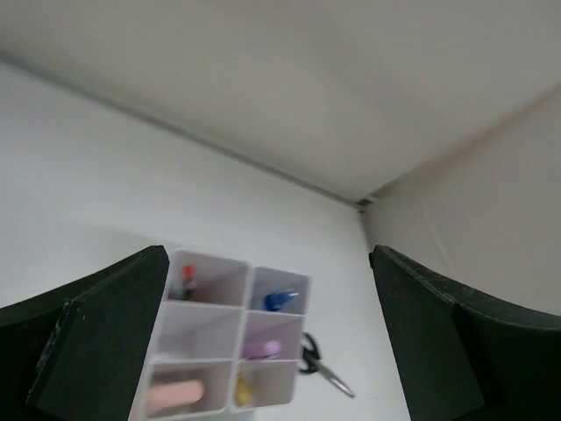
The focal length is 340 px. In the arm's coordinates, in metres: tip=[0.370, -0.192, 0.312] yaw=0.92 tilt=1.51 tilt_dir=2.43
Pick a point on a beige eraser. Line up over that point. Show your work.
Beige eraser: at (180, 394)
Where the gripper would land: (75, 362)
Error right in the image: about 0.099 m
Error up in the image: about -0.025 m
Image right, in the arm's axes = (cos(yaw), sin(yaw)) = (cos(0.92), sin(0.92)) = (0.606, 0.796)
Image up, in the arm's axes = (-sin(yaw), cos(yaw)) = (-0.796, 0.606)
Move = error right * image right + error up * image up = 0.099 * (0.606, 0.796) + (-0.025) * (-0.796, 0.606) = (0.080, 0.064) m
New position = tip + move = (0.370, -0.192) + (0.080, 0.064) = (0.450, -0.128) m
Distance to move = sqrt(0.080^2 + 0.064^2) = 0.102 m
Lined up before the move (within 0.02 m)? 0.102 >= 0.02, so no
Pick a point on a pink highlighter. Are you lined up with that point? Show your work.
Pink highlighter: at (267, 350)
Where the gripper would land: (75, 362)
Error right in the image: about 0.174 m
Error up in the image: about 0.022 m
Image right, in the arm's axes = (cos(yaw), sin(yaw)) = (cos(0.92), sin(0.92)) = (0.606, 0.796)
Image up, in the arm's axes = (-sin(yaw), cos(yaw)) = (-0.796, 0.606)
Move = error right * image right + error up * image up = 0.174 * (0.606, 0.796) + 0.022 * (-0.796, 0.606) = (0.088, 0.152) m
New position = tip + move = (0.370, -0.192) + (0.088, 0.152) = (0.458, -0.040) m
Distance to move = sqrt(0.088^2 + 0.152^2) = 0.176 m
Lined up (within 0.02 m)? 0.176 >= 0.02, so no
